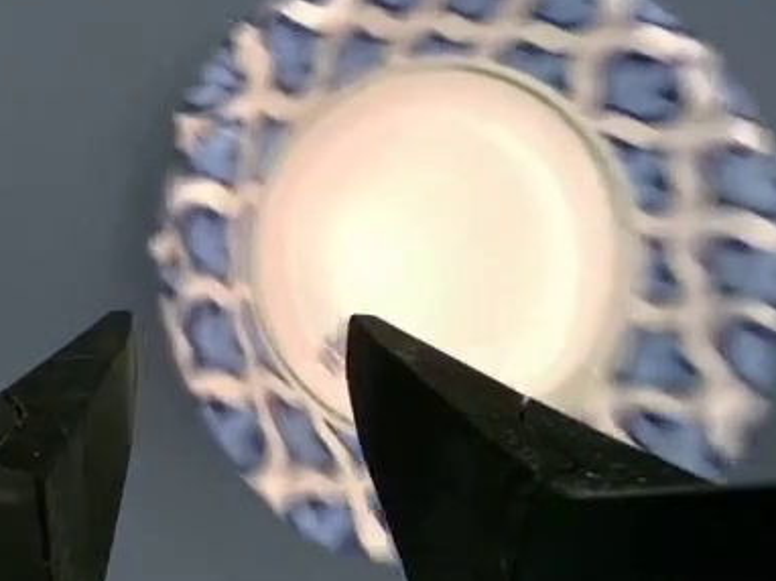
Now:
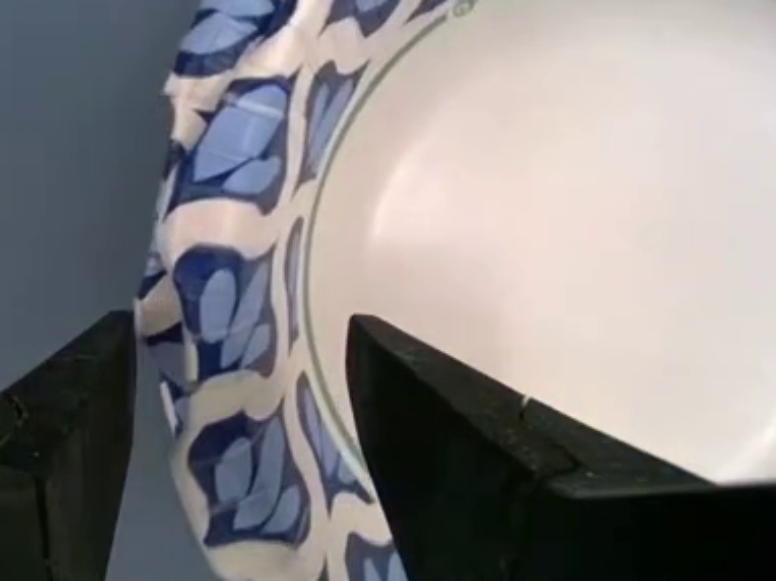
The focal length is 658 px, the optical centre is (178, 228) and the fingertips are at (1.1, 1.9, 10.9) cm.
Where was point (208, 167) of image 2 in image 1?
[201, 165]
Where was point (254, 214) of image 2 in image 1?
[227, 194]
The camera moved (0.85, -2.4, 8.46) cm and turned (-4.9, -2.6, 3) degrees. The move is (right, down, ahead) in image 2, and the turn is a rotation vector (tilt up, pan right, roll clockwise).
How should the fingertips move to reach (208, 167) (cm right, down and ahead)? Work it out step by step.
Same point in image 1: (201, 165)
Lens distortion: small
Without the rotation = (201, 165) rotated by (4.9, 2.6, -3) degrees = (227, 105)
Disparity in y = 105 - 167 = -62 px
Pixels from centre = 105 - 228 = -123 px
Depth = (focal length * move down - pixels from centre * move ahead) / disparity = (658 * (-2.4) - (-123) * 8.46) / (-62) = (-1579.2 - (-1040.58)) / (-62) = -538.62 / (-62) = 8.7 cm
Right of the camera = (x - centre x) * depth / focal length = (208 - 178) * 8.7 / 658 = 0.4 cm
Down from the camera = (y - centre y) * depth / focal length = (167 - 228) * 8.7 / 658 = -0.8 cm
Offset = (right, down, depth) - fingertips = (0.4, -0.8, 8.7) - (1.1, 1.9, 10.9) = (-0.7, -2.7, -2.2) cm
Between the fingers? no
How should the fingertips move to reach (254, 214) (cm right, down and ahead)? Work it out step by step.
Same point in image 1: (227, 194)
Lens distortion: small
Without the rotation = (227, 194) rotated by (4.9, 2.6, -3) degrees = (254, 134)
Disparity in y = 134 - 214 = -80 px
Pixels from centre = 134 - 228 = -94 px
Depth = (focal length * move down - pixels from centre * move ahead) / disparity = (658 * (-2.4) - (-94) * 8.46) / (-80) = (-1579.2 - (-795.24)) / (-80) = -783.96 / (-80) = 9.8 cm
Right of the camera = (x - centre x) * depth / focal length = (254 - 178) * 9.8 / 658 = 1.1 cm
Down from the camera = (y - centre y) * depth / focal length = (214 - 228) * 9.8 / 658 = -0.2 cm
Offset = (right, down, depth) - fingertips = (1.1, -0.2, 9.8) - (1.1, 1.9, 10.9) = (0.0, -2.1, -1.1) cm
Between the fingers? no
